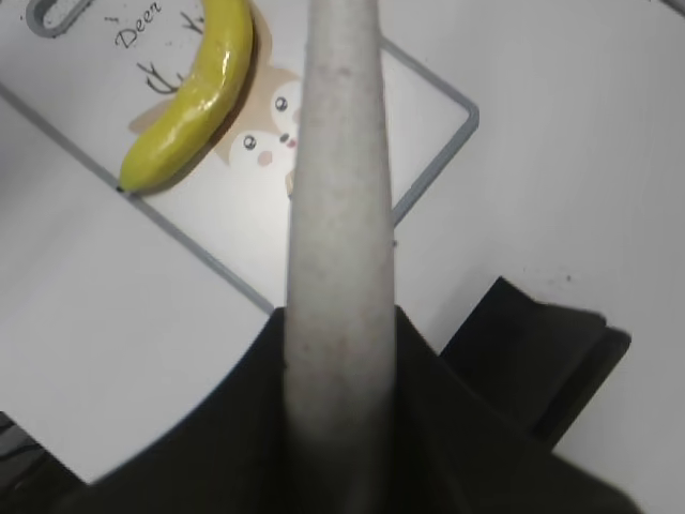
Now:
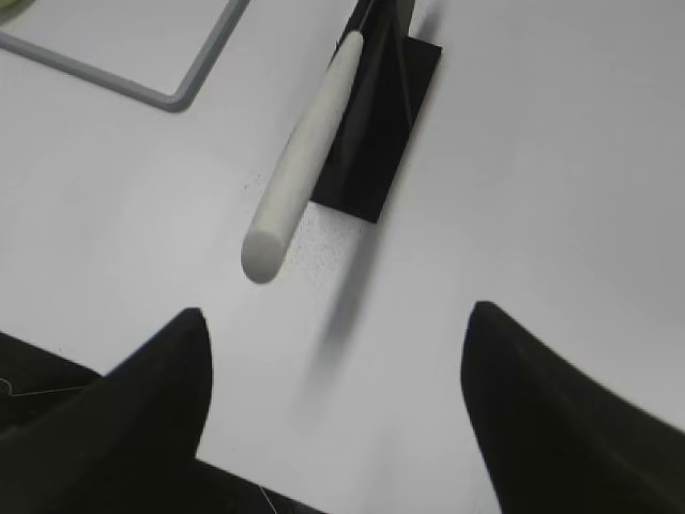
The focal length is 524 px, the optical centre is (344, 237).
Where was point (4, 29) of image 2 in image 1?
[156, 205]
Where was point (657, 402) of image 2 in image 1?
out of view
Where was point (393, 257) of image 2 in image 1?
out of view
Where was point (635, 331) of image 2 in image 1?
out of view
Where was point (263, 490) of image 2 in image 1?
out of view
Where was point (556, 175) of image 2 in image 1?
out of view
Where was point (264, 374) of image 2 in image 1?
out of view
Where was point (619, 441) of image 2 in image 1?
on the gripper
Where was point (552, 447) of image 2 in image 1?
on the gripper
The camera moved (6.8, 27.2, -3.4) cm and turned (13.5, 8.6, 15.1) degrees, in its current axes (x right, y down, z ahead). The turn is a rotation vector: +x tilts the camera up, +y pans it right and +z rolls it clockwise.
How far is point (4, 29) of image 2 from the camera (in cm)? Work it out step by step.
In image 1: (156, 205)
Lens distortion: small
With the camera's turn undone = (156, 205) rotated by (-13.5, -8.6, -15.1) degrees = (71, 397)
Shift in y = 397 - 29 = 368 px
Pixels from centre = 397 - 237 = 160 px
Depth = (focal length * move down - pixels from centre * move ahead) / shift = (524 * 27.2 - 160 * (-3.4)) / 368 = (14252.8 - (-544)) / 368 = 14796.8 / 368 = 40.2 cm
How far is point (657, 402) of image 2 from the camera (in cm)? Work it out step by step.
In image 1: out of view, so can't triangulate
Depth by eye: about 34.0 cm
